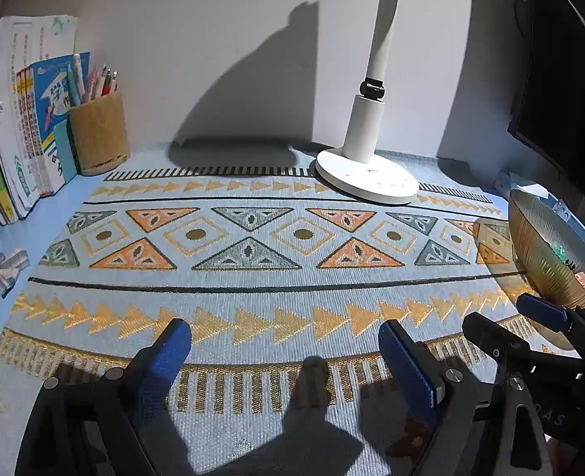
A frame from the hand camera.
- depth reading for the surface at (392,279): 20.6 cm
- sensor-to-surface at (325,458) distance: 9.4 cm
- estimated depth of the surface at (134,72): 28.8 cm
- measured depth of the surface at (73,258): 17.3 cm
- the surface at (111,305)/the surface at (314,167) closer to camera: the surface at (111,305)
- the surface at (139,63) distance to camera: 28.2 cm
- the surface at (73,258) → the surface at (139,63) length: 32.5 cm
